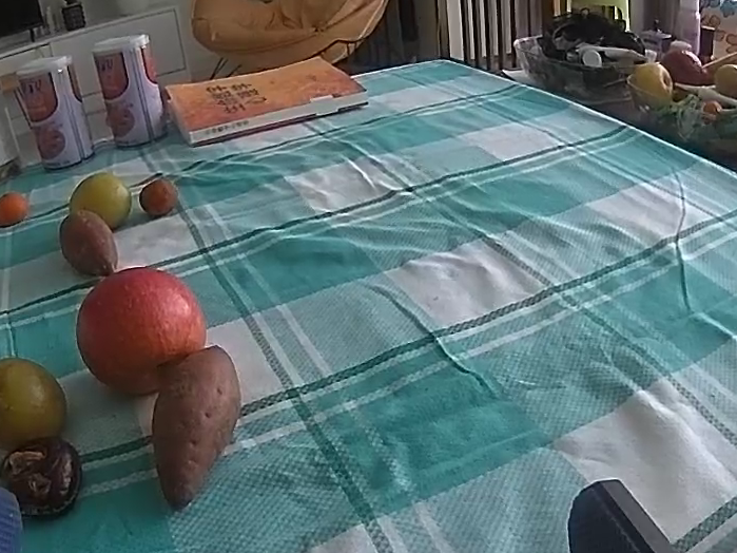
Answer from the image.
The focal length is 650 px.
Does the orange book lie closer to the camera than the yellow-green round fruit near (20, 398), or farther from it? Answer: farther
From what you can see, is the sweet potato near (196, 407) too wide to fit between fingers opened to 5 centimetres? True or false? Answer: false
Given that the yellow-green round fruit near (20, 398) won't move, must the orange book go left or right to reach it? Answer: left
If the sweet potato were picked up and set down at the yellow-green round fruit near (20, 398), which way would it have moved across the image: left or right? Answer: left
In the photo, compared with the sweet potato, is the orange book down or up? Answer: up
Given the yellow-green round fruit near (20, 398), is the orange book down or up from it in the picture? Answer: up
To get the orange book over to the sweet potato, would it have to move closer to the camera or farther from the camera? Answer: closer
